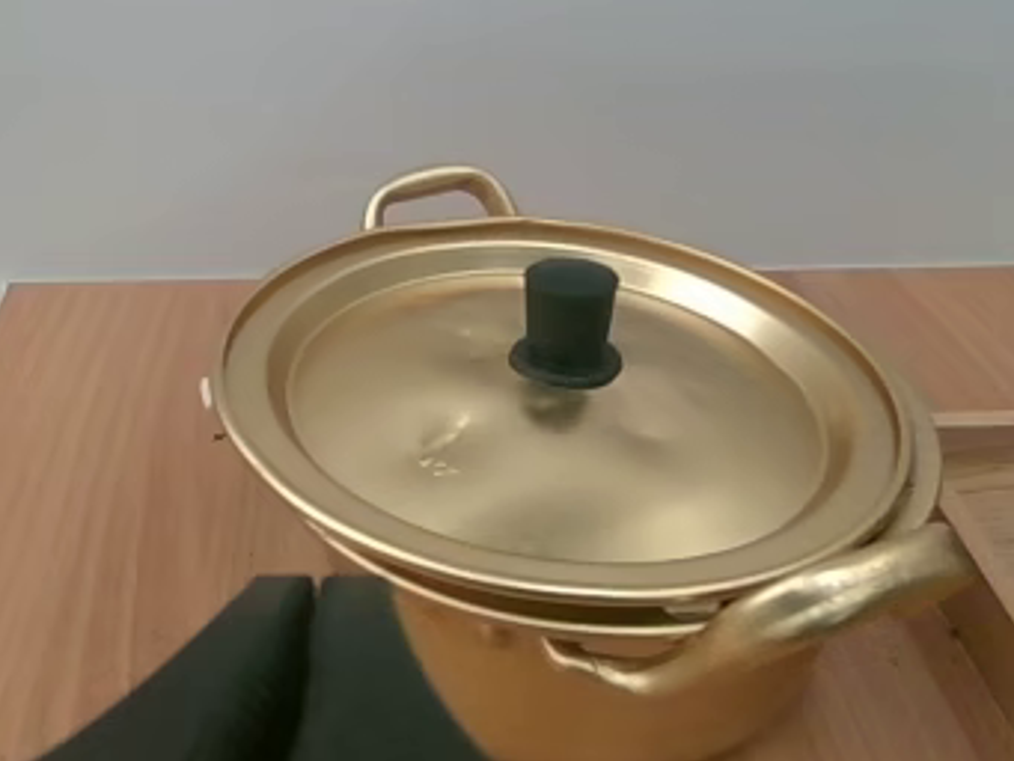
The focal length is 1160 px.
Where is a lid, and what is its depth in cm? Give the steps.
Location: (637, 426)
Endpoints: (250, 301), (876, 528)
Size in the image = sqrt((876 - 250)^2 + (528 - 301)^2) = 666 px
Physical size: about 16.4 cm
Depth = focal length * physical size / size in the image = 1160 * 16.4 / 666 = 28.6 cm
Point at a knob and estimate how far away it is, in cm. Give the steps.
Location: (563, 352)
Endpoints: (564, 260), (564, 387)
Size in the image = 387 - 260 = 127 px
Physical size: about 3.1 cm
Depth = focal length * physical size / size in the image = 1160 * 3.1 / 127 = 28.3 cm
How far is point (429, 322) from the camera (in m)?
0.307
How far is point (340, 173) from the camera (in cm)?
47.1
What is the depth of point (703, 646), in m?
0.214
